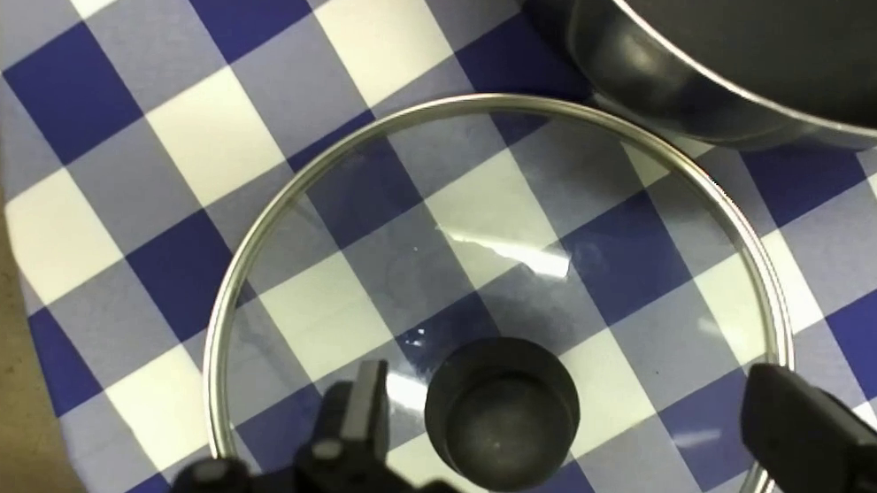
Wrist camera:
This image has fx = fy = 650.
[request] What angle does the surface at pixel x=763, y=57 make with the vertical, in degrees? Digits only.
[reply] 74
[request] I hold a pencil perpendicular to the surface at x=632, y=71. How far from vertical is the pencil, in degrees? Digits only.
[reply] 88
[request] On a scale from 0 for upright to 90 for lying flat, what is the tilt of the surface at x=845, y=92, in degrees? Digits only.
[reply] 51
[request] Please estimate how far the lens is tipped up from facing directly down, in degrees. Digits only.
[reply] 3
